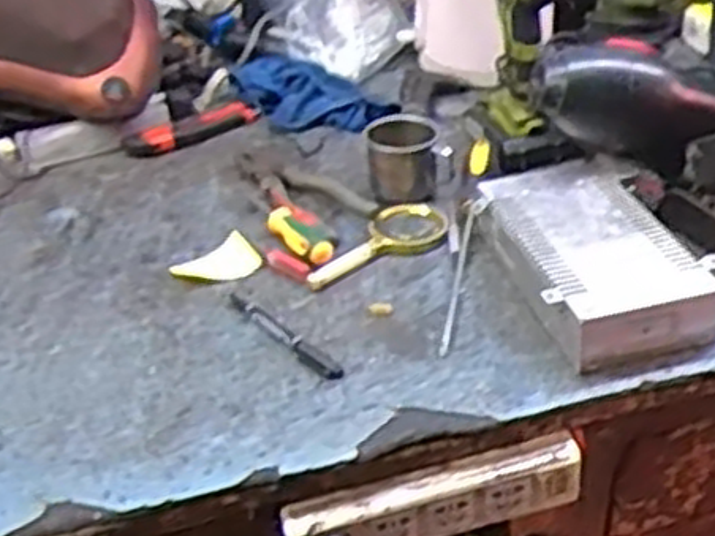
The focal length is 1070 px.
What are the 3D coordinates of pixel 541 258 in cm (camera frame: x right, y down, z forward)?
(14.6, -0.8, 84.5)

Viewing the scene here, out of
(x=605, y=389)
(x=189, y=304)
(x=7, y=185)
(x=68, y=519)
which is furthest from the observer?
(x=7, y=185)

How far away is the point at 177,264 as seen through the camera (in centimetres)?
94.4

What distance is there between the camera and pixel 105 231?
1.01 meters

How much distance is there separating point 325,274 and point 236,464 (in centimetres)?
22.9

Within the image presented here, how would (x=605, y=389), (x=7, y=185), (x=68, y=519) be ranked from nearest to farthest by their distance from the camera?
(x=68, y=519) → (x=605, y=389) → (x=7, y=185)

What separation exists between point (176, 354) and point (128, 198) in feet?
0.87

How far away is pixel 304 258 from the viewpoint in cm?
92.6

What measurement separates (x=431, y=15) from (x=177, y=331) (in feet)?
1.91

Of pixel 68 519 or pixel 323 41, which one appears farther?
pixel 323 41

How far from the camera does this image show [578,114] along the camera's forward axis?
94.1 centimetres

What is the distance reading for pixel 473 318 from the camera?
0.86 metres

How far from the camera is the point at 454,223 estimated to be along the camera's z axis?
3.169ft

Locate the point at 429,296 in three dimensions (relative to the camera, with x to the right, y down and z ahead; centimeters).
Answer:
(6.0, 2.4, 89.4)

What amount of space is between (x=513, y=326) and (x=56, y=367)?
1.173 ft

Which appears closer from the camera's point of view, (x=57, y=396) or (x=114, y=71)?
(x=57, y=396)

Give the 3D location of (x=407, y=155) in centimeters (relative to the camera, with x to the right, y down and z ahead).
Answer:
(4.8, -10.7, 101.9)

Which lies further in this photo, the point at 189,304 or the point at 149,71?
the point at 149,71

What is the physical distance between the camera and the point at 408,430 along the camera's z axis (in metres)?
0.75

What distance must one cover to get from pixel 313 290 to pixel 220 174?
25.0 centimetres

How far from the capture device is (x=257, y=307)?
0.88 metres

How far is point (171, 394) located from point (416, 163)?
350 mm

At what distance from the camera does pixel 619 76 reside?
924 millimetres
